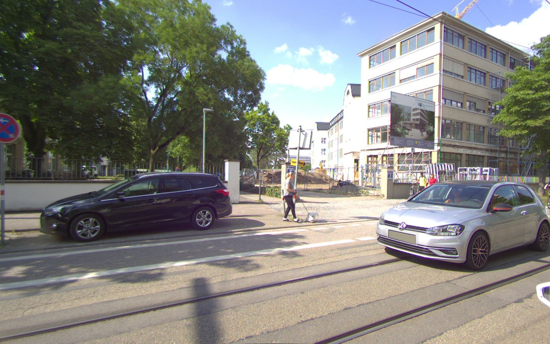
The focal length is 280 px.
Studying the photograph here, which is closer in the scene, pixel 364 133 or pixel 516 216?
pixel 516 216

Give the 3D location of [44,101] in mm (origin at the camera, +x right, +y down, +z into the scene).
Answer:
(-13060, -3910, 15831)

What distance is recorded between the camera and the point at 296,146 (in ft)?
32.3

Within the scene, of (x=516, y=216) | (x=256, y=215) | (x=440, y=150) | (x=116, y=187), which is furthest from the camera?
(x=440, y=150)

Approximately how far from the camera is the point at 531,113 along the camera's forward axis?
72.0 feet

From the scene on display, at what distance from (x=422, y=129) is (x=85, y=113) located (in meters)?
22.5

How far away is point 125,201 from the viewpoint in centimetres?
668

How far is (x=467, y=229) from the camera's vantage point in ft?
15.6

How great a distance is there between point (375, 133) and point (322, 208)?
134 feet

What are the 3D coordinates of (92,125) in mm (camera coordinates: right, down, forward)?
(-11272, -2833, 17235)

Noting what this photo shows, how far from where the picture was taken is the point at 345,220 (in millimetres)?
9812

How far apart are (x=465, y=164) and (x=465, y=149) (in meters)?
2.06

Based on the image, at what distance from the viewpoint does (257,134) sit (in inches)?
1701

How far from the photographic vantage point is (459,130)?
127 feet

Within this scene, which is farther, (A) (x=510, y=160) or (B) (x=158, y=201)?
(A) (x=510, y=160)

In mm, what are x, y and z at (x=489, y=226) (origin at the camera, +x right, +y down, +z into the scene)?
(3673, 870, 4883)

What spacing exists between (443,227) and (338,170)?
76.3 metres

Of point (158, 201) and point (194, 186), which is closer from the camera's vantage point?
point (158, 201)

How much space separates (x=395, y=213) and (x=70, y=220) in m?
6.84

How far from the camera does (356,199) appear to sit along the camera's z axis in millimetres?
16058

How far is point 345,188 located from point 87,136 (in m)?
19.5

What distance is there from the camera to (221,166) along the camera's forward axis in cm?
1279

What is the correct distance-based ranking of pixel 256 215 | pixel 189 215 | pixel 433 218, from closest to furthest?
pixel 433 218 → pixel 189 215 → pixel 256 215
